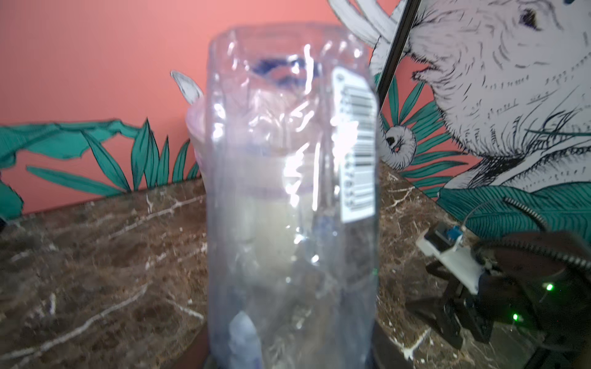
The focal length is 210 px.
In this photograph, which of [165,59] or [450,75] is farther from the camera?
[450,75]

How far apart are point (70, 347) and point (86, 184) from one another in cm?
37.3

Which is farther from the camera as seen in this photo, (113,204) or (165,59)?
(113,204)

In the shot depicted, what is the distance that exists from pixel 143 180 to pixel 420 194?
35.27 inches

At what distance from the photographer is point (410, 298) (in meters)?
0.453

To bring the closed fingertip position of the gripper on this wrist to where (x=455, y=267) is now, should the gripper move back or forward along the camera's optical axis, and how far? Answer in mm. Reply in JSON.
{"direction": "forward", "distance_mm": 209}

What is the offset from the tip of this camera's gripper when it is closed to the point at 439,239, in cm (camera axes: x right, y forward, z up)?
(22.5, 21.7, -3.5)

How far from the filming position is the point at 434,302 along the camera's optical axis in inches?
12.10

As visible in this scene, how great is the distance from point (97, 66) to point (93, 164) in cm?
23.1

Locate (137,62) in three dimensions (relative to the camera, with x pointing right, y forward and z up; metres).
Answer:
(-0.346, 0.472, 0.245)

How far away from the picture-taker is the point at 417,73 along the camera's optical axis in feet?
2.385

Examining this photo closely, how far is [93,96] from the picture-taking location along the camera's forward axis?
0.467 meters

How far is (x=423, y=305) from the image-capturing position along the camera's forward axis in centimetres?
32.4

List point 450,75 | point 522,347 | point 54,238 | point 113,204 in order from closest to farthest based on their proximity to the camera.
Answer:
point 522,347 < point 54,238 < point 113,204 < point 450,75

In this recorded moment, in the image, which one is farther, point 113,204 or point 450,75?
point 450,75

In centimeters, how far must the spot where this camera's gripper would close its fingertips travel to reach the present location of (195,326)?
38.5

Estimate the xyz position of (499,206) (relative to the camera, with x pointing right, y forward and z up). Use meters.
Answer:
(0.610, 0.601, -0.079)

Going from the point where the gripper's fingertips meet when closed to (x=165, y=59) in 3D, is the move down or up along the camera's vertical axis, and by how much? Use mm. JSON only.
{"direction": "up", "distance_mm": 314}

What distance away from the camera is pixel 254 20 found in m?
0.534

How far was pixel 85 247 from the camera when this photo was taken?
1.516 feet

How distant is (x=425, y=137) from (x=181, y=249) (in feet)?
2.757

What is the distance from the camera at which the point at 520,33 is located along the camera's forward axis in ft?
1.627

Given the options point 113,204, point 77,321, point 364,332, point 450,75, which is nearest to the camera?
point 364,332

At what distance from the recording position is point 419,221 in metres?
0.622

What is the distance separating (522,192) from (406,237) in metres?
0.320

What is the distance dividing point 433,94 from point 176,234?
87.4 cm

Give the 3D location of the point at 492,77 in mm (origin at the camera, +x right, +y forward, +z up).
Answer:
(546, 557, 252)
